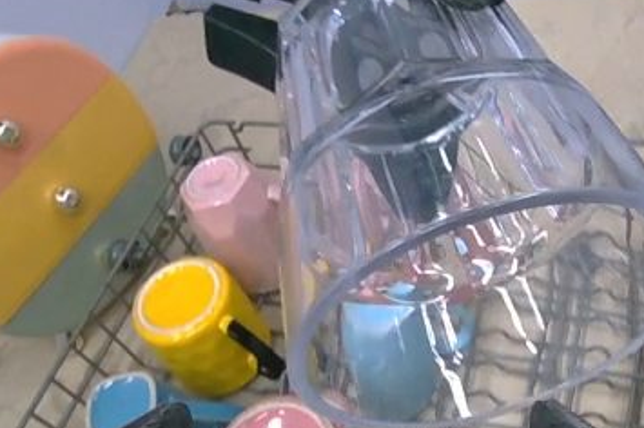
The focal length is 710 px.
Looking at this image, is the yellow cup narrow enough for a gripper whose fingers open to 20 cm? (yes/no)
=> Yes
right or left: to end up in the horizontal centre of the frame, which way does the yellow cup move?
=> Right
